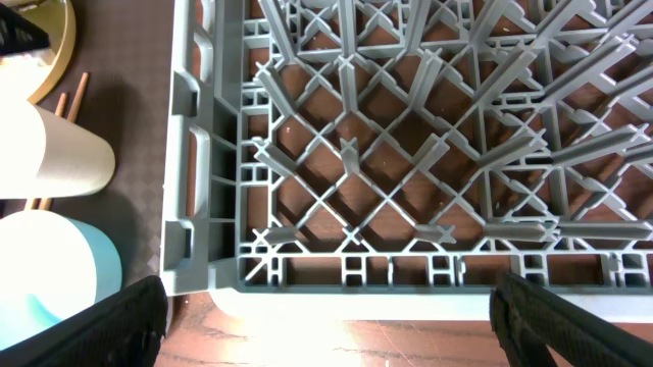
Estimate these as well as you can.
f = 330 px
Counting only the direction the gripper points, the cup at 51,153 is ahead of the jaw tips by 14.9 cm.
The lateral move that lines the hand up with the cup at 51,153 is 19.6 cm to the left.
